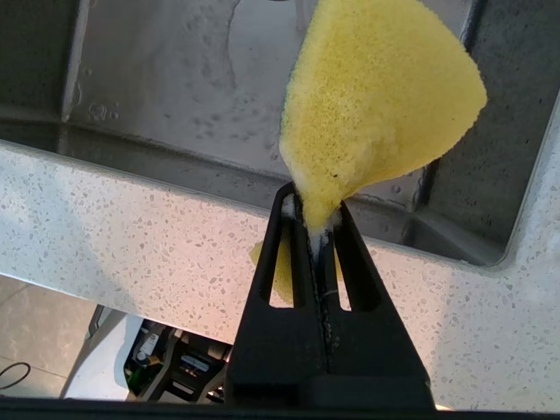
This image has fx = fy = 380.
Let me know the depth of the sponge at [373, 99].
A: 0.106 m
B: 0.150 m
C: 0.075 m
-> A
Let me know the depth of the surface at [545, 83].
A: 0.268 m
B: 0.939 m
C: 0.502 m
-> A
Let me know the depth of the surface at [31, 259].
A: 0.619 m
B: 0.423 m
C: 0.289 m
D: 0.907 m
-> C
Let me know the depth of the surface at [28, 157].
A: 1.023 m
B: 0.280 m
C: 0.432 m
D: 0.664 m
-> B
Let me know the depth of the surface at [236, 93].
A: 1.653 m
B: 0.475 m
C: 0.886 m
D: 0.255 m
-> B
Let me know the depth of the surface at [503, 401].
A: 0.266 m
B: 0.159 m
-> A
Is the surface at [344, 113] less than 0.08 m away from where the picture was taken?
A: Yes
B: No
-> B
For the log: distance between the sponge at [373, 99] and the surface at [28, 157]?
A: 0.280 m
B: 0.568 m
C: 1.152 m
D: 2.336 m
-> A
